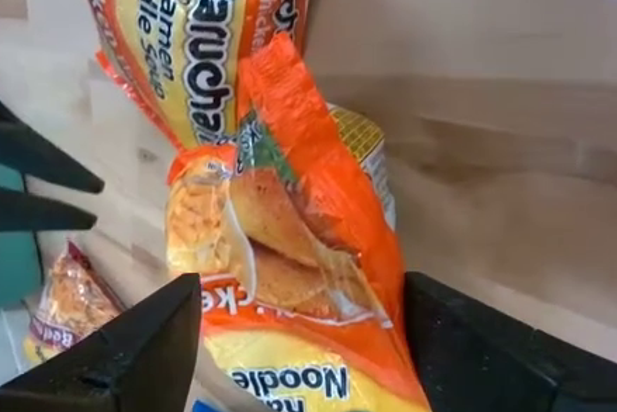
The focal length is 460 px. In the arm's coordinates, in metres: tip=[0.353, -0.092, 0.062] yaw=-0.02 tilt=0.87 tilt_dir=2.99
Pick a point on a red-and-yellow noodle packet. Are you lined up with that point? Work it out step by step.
Red-and-yellow noodle packet: pixel (278, 229)
Spot straight below the gripper: (315, 297)
Error right in the picture ≈ -0.007 m
Error up in the picture ≈ 0.017 m
Picture right, in the arm's axes = (cos(yaw), sin(yaw)) = (cos(-0.02), sin(-0.02)) = (1.000, -0.020)
Picture up, in the arm's axes = (-sin(yaw), cos(yaw)) = (0.020, 1.000)
Move = error right · picture right + error up · picture up = -0.007 · (1.000, -0.020) + 0.017 · (0.020, 1.000) = (-0.007, 0.017) m
Goal = tip + move = (0.353, -0.092) + (-0.007, 0.017) = (0.346, -0.075) m
Distance to move = √((-0.007)² + 0.017²) = 0.018 m
Lined up (within 0.02 m)? 0.018 < 0.02, so yes
